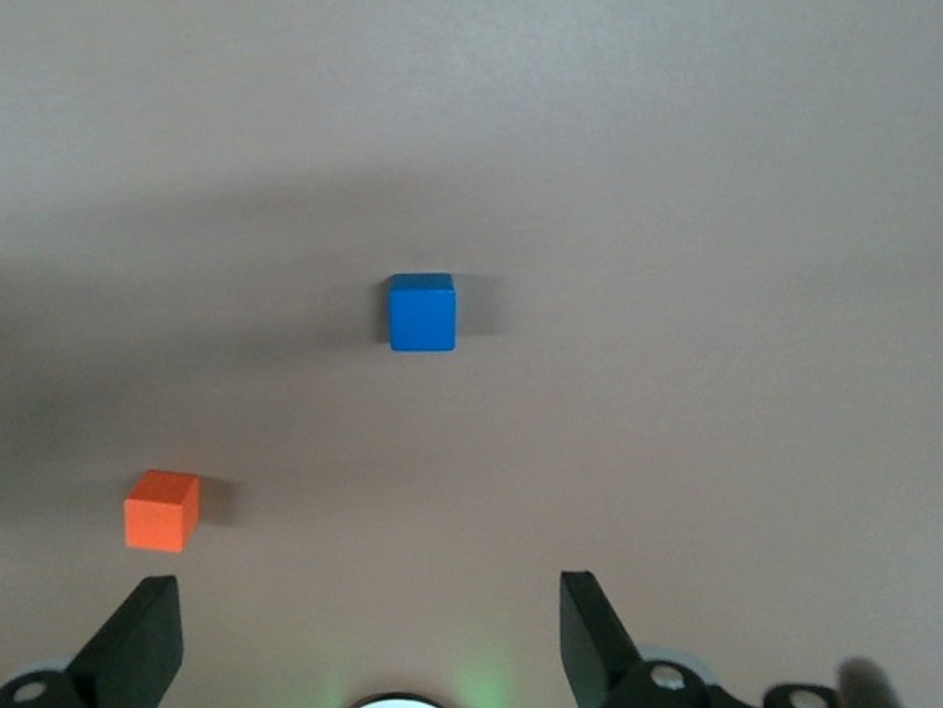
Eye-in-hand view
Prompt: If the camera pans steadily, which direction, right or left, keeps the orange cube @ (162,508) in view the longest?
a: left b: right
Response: a

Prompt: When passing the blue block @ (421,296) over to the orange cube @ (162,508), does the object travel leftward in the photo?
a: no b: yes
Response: b

